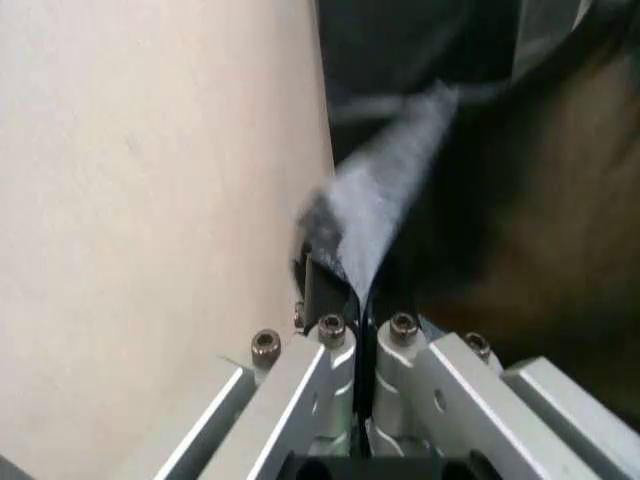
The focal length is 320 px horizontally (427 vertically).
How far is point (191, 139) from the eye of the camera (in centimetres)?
27.8

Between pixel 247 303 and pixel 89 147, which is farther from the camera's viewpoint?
pixel 247 303

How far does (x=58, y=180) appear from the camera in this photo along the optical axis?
10.22 inches

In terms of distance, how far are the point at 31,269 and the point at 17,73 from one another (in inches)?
5.36

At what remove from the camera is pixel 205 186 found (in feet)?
0.990

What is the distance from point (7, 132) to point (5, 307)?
13.9 cm

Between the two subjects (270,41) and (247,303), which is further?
(247,303)

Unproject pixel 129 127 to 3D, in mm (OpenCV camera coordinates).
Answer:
(-155, -69, 258)

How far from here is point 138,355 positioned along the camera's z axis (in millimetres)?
373

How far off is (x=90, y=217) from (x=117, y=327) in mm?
108

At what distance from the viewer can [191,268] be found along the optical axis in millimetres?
339

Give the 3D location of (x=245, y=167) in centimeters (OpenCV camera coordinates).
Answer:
(-7.1, -5.3, 30.5)

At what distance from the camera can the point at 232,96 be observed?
27.1cm

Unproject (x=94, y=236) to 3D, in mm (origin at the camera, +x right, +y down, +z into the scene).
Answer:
(-207, -4, 291)

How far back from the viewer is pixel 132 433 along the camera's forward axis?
43.5 centimetres

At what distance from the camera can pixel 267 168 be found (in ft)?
1.025

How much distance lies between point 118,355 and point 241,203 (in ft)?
0.667

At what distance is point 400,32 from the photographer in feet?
0.737

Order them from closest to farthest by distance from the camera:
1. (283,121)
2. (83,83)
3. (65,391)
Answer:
(83,83)
(283,121)
(65,391)

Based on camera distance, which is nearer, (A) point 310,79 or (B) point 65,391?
(A) point 310,79

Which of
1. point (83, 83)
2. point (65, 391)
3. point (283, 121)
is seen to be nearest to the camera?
point (83, 83)

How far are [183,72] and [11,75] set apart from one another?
0.112 m

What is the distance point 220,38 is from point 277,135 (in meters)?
0.077
